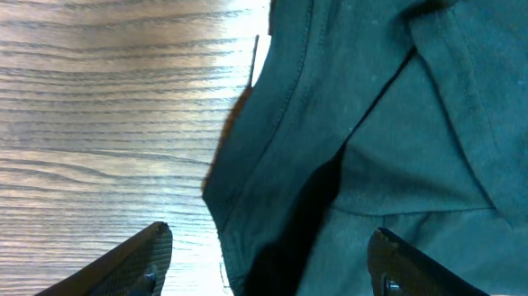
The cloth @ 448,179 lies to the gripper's right.
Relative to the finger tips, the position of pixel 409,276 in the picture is lower.
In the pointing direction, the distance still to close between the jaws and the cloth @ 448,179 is 79 millimeters.
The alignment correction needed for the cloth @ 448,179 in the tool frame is 110 millimeters to the right and 32 millimeters down.
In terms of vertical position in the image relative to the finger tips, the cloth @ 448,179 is further up.
